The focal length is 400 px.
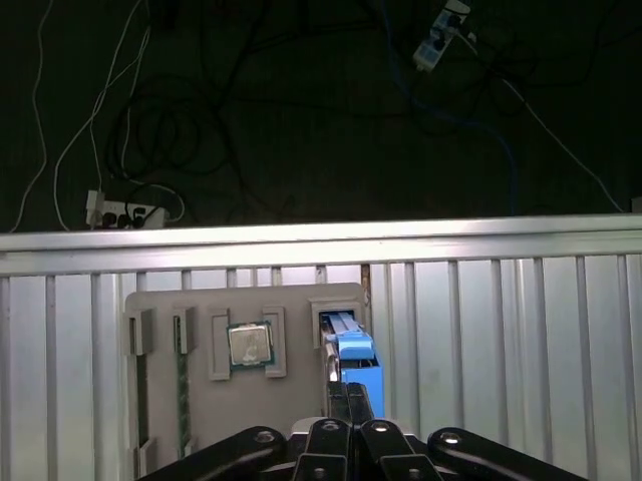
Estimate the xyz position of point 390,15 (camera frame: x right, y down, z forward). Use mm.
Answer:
(212, -701, 1195)

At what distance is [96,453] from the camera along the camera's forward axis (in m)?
0.341

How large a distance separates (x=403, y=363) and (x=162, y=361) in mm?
210

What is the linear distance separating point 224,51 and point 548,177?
105.7 centimetres

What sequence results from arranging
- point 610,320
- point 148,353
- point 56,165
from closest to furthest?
point 148,353
point 610,320
point 56,165

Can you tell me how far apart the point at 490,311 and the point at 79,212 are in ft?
3.938

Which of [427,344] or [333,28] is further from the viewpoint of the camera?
[333,28]

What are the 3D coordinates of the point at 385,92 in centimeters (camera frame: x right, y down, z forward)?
(19.5, -46.3, 119.4)

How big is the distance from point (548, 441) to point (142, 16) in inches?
55.97

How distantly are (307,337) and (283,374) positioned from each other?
3.7cm

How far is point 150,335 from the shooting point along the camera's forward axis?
33.2cm

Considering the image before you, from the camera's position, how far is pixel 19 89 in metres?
1.184

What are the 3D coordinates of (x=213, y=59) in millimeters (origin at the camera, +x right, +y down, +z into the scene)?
(-324, -561, 1186)

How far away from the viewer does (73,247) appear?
347 mm

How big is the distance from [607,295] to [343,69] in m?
1.030

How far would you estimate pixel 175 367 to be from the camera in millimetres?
313

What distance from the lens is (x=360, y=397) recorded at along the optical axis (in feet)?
0.487

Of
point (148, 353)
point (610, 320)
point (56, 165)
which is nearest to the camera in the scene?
point (148, 353)

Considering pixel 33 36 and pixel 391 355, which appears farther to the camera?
pixel 33 36

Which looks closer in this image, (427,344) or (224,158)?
(427,344)

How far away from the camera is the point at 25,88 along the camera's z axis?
1185mm

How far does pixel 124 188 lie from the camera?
46.22 inches

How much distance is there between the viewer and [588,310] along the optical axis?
14.16 inches
